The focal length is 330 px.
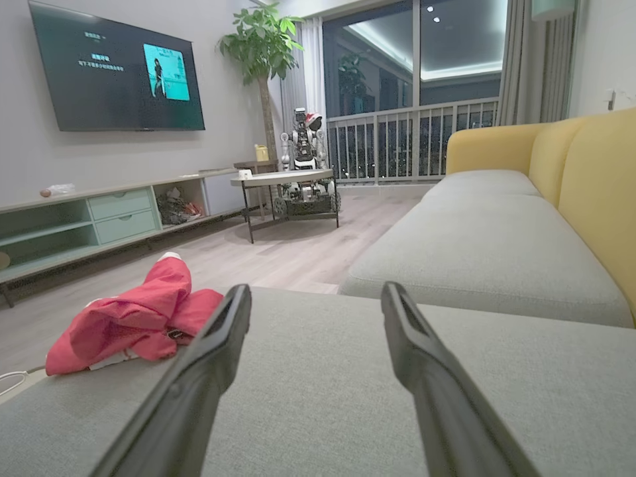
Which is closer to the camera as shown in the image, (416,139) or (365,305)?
(365,305)

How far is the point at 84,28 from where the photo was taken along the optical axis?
184.5 cm

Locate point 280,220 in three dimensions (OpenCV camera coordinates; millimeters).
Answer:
(-307, -151, 2712)

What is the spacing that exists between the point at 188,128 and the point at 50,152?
99.1 cm

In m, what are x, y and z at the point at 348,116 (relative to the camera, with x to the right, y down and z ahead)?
(0.345, -1.386, 3.715)

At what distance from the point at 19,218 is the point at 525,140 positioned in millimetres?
3107

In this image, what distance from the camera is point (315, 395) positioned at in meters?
0.327

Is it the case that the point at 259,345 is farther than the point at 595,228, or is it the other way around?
the point at 595,228

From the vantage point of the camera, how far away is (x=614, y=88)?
1597mm

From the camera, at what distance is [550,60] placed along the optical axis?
8.587ft

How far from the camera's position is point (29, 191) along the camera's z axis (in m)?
1.762

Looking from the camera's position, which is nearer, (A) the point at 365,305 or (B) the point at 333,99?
(A) the point at 365,305

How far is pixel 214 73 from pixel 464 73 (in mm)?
2304

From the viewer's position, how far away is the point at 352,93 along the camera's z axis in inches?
142.51

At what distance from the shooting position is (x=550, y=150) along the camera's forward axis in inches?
59.17

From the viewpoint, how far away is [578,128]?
1242 mm

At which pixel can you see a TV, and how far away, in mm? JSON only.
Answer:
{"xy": [115, 75], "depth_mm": 2039}

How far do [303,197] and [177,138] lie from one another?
1.163 metres
